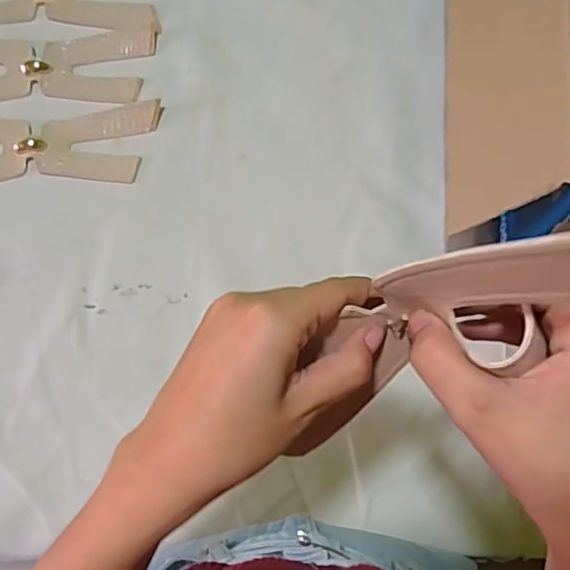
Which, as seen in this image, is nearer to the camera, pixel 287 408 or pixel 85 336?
pixel 287 408

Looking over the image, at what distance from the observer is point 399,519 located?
477mm

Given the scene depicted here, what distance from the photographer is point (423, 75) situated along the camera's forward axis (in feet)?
1.895

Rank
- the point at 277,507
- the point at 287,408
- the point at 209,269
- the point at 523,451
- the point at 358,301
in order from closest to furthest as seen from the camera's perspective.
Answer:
the point at 523,451 → the point at 287,408 → the point at 358,301 → the point at 277,507 → the point at 209,269

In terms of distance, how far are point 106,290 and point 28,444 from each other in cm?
15.3

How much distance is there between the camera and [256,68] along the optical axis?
22.84 inches

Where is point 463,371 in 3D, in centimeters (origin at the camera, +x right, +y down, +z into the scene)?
(6.7, 3.4, 22.6)

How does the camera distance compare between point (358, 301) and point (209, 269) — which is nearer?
point (358, 301)

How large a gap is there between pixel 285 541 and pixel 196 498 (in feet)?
0.455

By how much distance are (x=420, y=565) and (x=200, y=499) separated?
223 millimetres

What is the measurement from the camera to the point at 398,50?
58.8cm

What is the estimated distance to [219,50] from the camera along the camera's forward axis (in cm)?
58.3

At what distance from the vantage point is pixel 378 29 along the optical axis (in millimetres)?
594

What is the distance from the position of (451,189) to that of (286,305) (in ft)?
0.991

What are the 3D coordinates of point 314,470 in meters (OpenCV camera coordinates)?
(0.025, 0.158, 0.482)

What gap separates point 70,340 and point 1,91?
257 millimetres

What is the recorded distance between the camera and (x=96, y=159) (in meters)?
0.553

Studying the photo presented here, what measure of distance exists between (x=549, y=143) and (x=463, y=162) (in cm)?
8.6

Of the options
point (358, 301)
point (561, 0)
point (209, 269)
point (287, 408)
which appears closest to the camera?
point (287, 408)

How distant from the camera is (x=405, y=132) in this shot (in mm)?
562

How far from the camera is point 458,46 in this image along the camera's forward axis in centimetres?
51.0

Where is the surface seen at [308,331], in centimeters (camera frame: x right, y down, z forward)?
(0.9, 2.0, 23.7)
